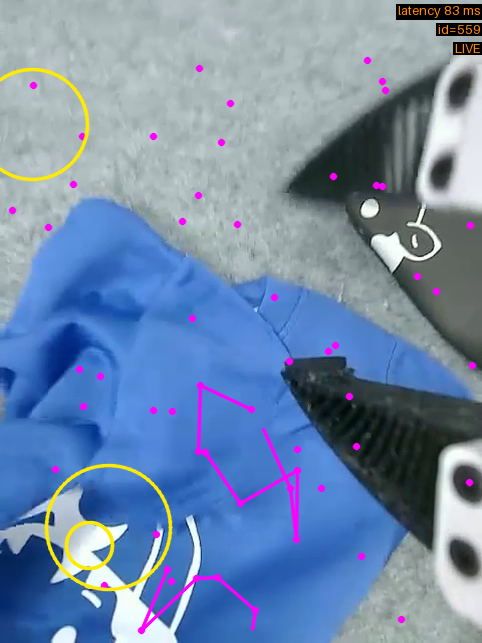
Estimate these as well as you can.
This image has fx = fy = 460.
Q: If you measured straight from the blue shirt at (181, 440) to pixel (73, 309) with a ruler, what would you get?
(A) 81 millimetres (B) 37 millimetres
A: A
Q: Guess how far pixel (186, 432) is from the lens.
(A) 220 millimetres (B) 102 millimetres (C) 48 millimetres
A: A
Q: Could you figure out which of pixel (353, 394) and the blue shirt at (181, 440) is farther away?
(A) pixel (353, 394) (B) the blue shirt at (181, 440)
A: B
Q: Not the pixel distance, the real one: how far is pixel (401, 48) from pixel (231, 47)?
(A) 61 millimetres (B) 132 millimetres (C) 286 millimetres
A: B
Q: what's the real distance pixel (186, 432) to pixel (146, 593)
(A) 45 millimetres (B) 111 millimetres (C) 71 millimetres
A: C
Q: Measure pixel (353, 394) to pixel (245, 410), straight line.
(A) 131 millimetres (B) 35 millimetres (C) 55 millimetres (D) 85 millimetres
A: A
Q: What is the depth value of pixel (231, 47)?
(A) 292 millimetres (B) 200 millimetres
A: A
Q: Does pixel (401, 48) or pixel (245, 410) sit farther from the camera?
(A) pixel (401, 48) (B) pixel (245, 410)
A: A
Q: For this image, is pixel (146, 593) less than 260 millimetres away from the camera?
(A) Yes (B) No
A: A
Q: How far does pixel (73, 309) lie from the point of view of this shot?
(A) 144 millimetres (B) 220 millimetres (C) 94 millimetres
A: B
